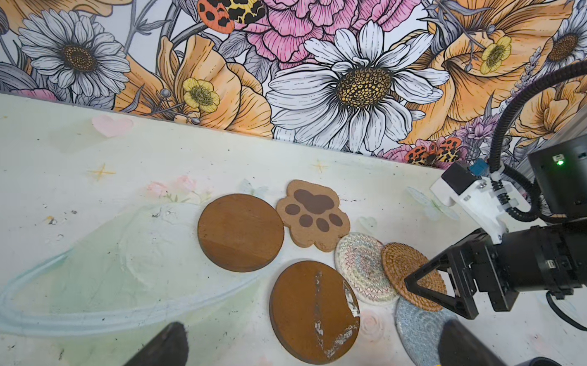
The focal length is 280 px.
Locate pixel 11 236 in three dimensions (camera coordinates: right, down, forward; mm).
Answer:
(-278, 50, 300)

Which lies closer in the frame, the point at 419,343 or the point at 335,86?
the point at 419,343

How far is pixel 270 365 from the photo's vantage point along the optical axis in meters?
0.28

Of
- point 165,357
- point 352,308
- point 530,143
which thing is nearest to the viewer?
point 165,357

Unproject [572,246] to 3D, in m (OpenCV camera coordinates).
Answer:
(0.249, 0.053, 0.229)

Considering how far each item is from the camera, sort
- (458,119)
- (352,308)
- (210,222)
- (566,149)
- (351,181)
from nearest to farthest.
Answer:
(566,149) < (352,308) < (210,222) < (351,181) < (458,119)

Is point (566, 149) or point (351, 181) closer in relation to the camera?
point (566, 149)

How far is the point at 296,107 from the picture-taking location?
0.53 m

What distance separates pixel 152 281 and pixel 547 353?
0.55m

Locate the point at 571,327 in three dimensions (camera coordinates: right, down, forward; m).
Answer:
(0.463, 0.226, 0.430)

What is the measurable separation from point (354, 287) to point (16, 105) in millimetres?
519

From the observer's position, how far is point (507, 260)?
0.878ft

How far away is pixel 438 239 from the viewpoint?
0.48m

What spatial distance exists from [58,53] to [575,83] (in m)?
0.96

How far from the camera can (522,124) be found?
0.62 metres

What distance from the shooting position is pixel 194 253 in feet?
1.12

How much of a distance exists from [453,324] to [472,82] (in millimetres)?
582

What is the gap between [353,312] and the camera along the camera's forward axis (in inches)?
13.17

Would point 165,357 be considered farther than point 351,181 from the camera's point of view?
No

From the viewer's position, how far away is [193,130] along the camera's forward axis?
48.8 cm

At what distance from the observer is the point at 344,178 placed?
20.55 inches

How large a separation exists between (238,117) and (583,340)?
2.243 ft

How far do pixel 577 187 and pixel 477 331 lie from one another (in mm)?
248
